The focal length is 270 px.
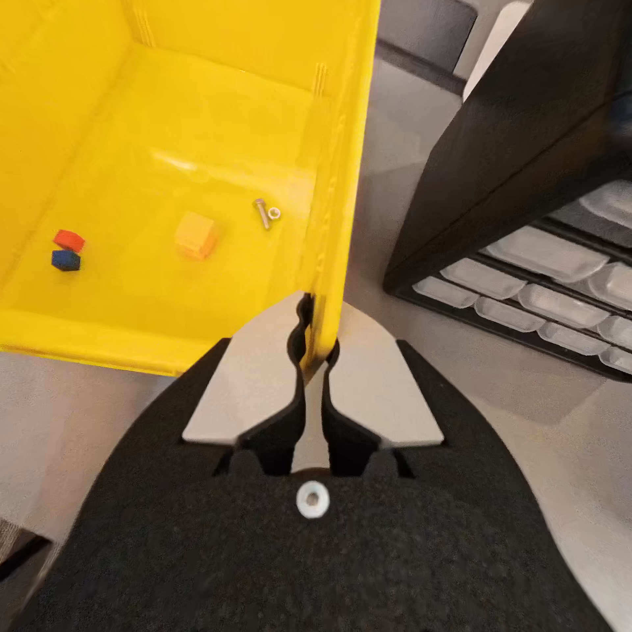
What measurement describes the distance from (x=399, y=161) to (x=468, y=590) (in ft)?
1.107

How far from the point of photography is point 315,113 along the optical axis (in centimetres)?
25.2

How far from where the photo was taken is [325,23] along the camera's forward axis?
0.210 metres

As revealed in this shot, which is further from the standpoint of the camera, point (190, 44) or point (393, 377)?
point (190, 44)

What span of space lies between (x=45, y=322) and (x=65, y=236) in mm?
84

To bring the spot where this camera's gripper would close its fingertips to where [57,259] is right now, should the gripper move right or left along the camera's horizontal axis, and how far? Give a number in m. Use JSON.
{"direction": "left", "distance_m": 0.172}

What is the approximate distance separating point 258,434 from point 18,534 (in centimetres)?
137.6

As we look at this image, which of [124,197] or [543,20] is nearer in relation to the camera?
[543,20]

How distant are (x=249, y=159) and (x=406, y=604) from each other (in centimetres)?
27.2

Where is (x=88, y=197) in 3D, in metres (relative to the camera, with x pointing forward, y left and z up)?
(0.200, 0.171, 0.089)

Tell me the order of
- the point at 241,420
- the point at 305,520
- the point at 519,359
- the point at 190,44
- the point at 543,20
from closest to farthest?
the point at 305,520
the point at 241,420
the point at 543,20
the point at 190,44
the point at 519,359

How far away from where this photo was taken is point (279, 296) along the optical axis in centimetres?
21.0

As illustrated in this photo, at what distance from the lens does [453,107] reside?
30.4 centimetres

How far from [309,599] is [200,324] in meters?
0.183

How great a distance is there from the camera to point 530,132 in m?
0.106

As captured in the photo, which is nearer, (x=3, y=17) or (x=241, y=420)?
(x=241, y=420)

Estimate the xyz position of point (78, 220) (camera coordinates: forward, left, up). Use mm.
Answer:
(195, 174, 70)

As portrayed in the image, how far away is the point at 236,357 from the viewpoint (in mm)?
86

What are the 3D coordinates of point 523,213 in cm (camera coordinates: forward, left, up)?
(10.4, -8.2, 4.0)

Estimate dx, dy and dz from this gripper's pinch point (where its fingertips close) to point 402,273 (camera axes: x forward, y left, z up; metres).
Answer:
(0.073, -0.071, 0.025)

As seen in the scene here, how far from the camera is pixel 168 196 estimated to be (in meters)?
0.212

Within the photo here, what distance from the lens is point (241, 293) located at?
207 millimetres

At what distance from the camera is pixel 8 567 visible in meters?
0.464

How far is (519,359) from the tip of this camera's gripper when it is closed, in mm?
260

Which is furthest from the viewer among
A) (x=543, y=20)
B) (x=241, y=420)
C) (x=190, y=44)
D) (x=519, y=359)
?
(x=519, y=359)

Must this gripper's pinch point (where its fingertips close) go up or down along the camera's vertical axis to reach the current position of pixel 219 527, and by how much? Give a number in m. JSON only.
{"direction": "down", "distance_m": 0.046}

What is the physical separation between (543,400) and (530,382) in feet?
0.072
